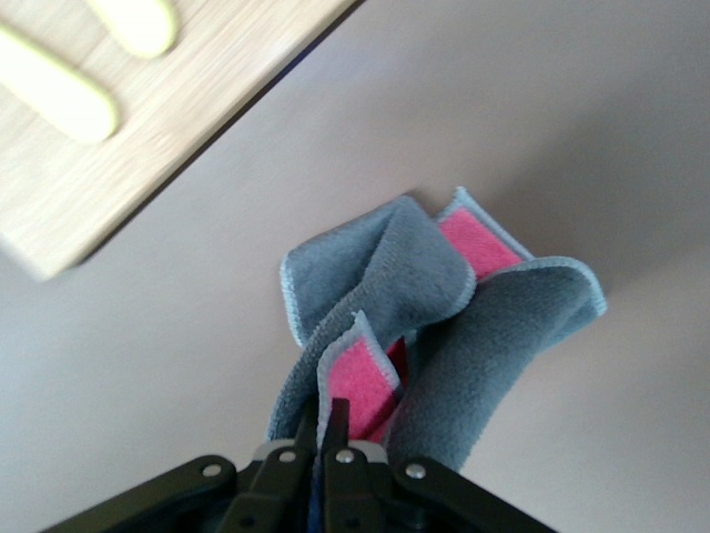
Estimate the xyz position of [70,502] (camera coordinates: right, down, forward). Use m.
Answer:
(-0.202, 0.165, 0.300)

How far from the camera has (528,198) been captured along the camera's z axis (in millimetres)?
206

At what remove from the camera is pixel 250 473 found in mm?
116

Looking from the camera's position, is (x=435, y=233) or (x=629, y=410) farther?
(x=629, y=410)

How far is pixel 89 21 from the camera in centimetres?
17.9

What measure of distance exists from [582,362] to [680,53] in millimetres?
153

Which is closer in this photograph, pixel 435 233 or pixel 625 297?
pixel 435 233

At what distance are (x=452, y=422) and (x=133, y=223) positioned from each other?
0.607ft

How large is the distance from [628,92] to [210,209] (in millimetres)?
202

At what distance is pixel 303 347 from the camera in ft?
0.756

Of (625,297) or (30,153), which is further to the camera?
(625,297)

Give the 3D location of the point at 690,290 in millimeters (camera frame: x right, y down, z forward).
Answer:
(169, 11, 216)

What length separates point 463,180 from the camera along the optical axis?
20.5 centimetres

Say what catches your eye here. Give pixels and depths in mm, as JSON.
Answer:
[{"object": "wooden board", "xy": [166, 122], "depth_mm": 194}, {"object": "cloth", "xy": [444, 300], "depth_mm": 180}]

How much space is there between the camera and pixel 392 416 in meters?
0.150

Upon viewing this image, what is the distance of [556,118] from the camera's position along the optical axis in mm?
192

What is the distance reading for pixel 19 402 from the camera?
0.887ft

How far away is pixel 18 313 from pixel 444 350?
0.244m
